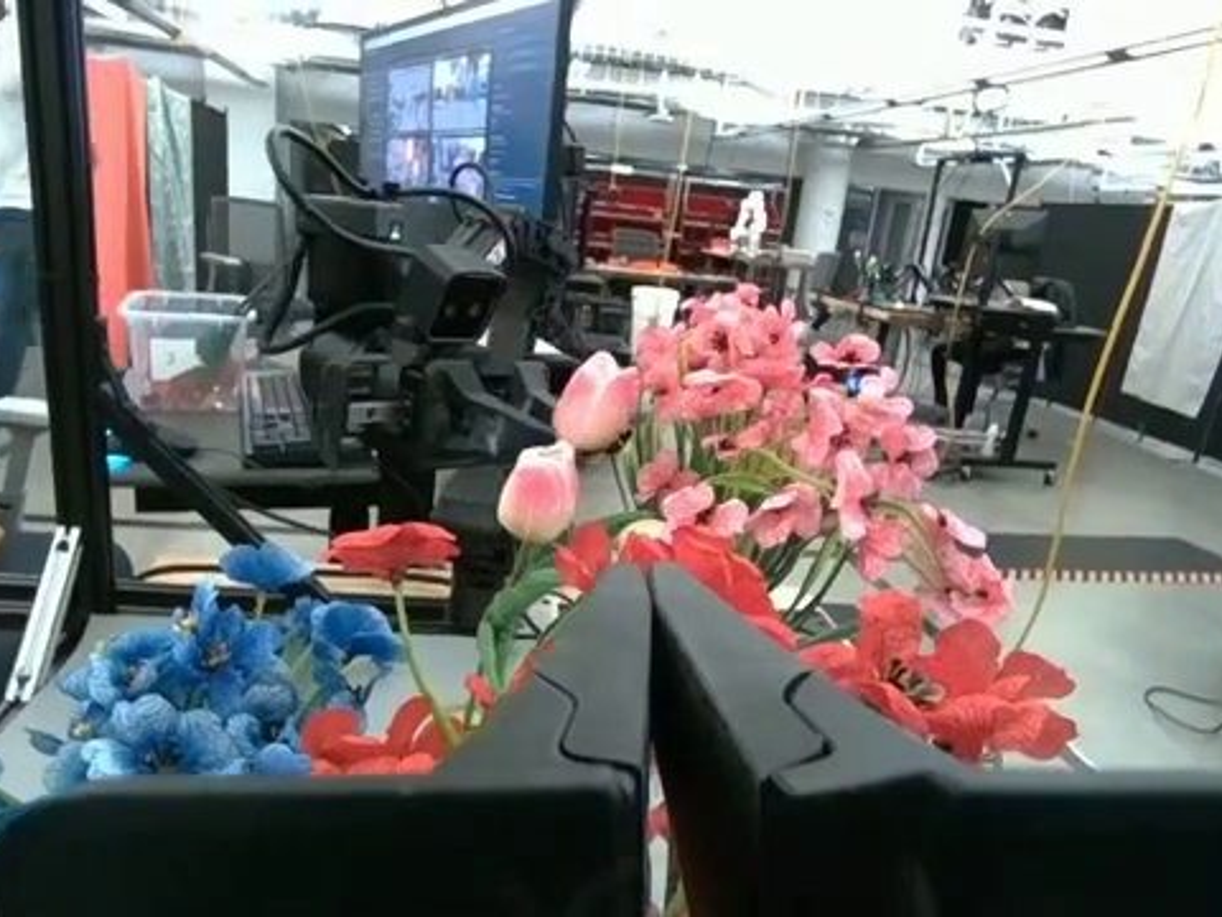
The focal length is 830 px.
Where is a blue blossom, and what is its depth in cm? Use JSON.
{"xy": [258, 564], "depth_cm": 30.4}
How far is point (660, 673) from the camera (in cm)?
8.8
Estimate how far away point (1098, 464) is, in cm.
501.4
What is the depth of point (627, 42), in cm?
502.6
